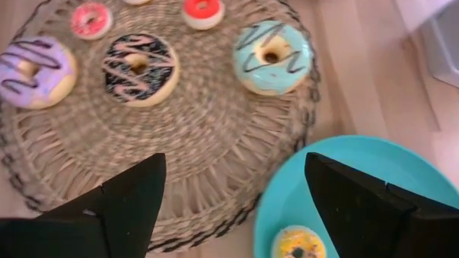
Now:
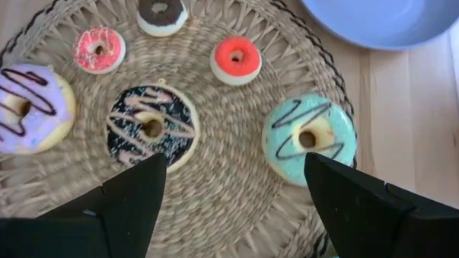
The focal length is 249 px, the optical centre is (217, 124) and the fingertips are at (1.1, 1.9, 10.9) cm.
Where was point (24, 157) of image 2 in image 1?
[39, 114]
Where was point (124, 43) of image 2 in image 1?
[111, 13]
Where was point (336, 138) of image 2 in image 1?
[292, 49]
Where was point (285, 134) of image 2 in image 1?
[248, 52]
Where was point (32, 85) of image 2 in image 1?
[39, 49]
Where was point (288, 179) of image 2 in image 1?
[261, 93]
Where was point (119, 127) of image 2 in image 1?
[112, 68]
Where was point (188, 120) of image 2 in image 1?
[166, 53]
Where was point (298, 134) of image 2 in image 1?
[261, 52]
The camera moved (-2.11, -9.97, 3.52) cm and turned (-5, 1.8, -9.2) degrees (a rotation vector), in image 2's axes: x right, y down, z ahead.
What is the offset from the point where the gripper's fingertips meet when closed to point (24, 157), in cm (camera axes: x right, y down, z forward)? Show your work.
In image 1: (39, 114)
Lens distortion: small
Without the rotation = (39, 114) rotated by (5, -1.8, 9.2) degrees = (30, 62)
Disparity in y = 62 − 157 = -95 px
Pixels from centre = 62 − 124 = -62 px
Depth = (focal length × move down − pixels from centre × move ahead) ÷ disparity = (249 × (-9.97) − (-62) × 3.52) ÷ (-95) = (-2482.53 − (-218.24)) ÷ (-95) = -2264.29 ÷ (-95) = 23.8 cm
Right of the camera ≈ -18.8 cm
Down from the camera ≈ 3.2 cm
Offset = (right, down, depth) − fingertips = (-18.8, 3.2, 23.8) − (1.1, 1.9, 10.9) = (-19.9, 1.3, 12.9) cm
Between the fingers? no
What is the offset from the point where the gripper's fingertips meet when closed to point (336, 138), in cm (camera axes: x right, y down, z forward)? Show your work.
In image 1: (292, 49)
Lens distortion: small
Without the rotation = (292, 49) rotated by (5, -1.8, 9.2) degrees = (299, 38)
Disparity in y = 38 − 138 = -100 px
Pixels from centre = 38 − 124 = -86 px
Depth = (focal length × move down − pixels from centre × move ahead) ÷ disparity = (249 × (-9.97) − (-86) × 3.52) ÷ (-100) = (-2482.53 − (-302.72)) ÷ (-100) = -2179.81 ÷ (-100) = 21.8 cm
Right of the camera = (x − centre x) × depth ÷ focal length = (336 − 217) × 21.8 ÷ 249 = 10.4 cm
Down from the camera = (y − centre y) × depth ÷ focal length = (138 − 124) × 21.8 ÷ 249 = 1.2 cm
Offset = (right, down, depth) − fingertips = (10.4, 1.2, 21.8) − (1.1, 1.9, 10.9) = (9.3, -0.7, 10.9) cm
Between the fingers? no
